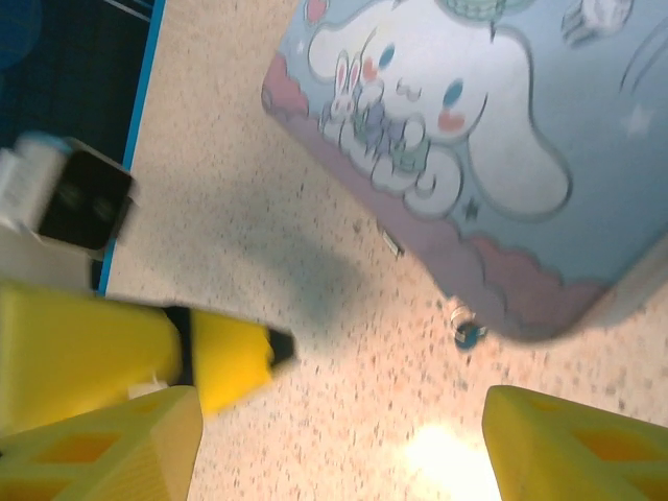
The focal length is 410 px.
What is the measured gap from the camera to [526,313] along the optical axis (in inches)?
3.97

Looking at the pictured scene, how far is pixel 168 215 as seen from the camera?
457mm

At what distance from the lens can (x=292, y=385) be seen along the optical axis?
27.4 cm

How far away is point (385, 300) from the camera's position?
22.6 centimetres

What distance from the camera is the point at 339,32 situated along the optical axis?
16.2 cm

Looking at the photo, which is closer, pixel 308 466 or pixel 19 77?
pixel 308 466

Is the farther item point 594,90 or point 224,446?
point 224,446

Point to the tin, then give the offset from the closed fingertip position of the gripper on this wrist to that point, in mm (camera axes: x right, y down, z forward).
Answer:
[491, 136], offset (41, -67, 19)

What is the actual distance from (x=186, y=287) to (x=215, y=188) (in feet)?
0.34

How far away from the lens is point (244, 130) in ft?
1.17

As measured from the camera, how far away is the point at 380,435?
218 mm

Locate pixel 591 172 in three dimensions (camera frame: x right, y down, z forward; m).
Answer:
(0.059, -0.019, 0.093)

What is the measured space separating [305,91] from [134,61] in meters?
0.57

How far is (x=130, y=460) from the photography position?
0.07 m

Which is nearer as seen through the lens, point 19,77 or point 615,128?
point 615,128

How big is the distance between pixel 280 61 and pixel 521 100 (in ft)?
0.40

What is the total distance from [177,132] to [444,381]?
16.04 inches

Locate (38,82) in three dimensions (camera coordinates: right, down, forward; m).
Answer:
(-0.402, -0.232, 0.546)
